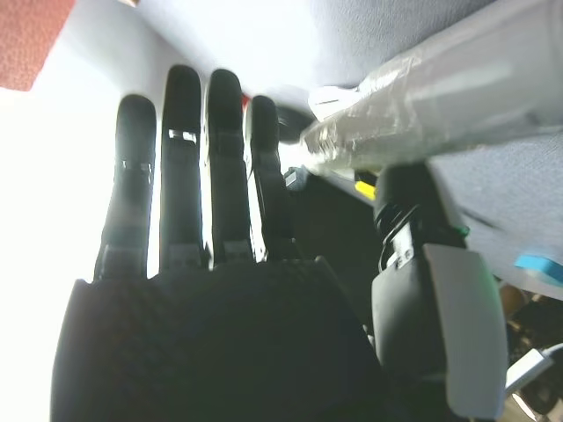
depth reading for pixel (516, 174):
16cm
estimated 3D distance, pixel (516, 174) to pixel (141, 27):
39cm
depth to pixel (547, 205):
17cm
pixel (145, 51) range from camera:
34cm
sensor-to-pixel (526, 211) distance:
20cm
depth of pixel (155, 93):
38cm
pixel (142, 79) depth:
36cm
